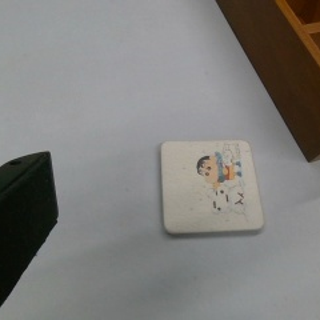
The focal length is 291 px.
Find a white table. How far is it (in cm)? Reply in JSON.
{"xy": [27, 80], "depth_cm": 19.8}
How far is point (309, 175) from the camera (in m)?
0.186
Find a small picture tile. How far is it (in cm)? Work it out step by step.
Position in the image: (209, 187)
Opposite edges: (161, 188), (257, 185)
Apparent size = √((257 − 161)² + (188 − 185)²) = 96 px
True size ≈ 5.8 cm
Distance from the camera = focal length × true size ÷ apparent size = 291 × 5.8 ÷ 96 = 17.6 cm
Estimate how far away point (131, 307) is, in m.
0.147
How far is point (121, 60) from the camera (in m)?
0.212
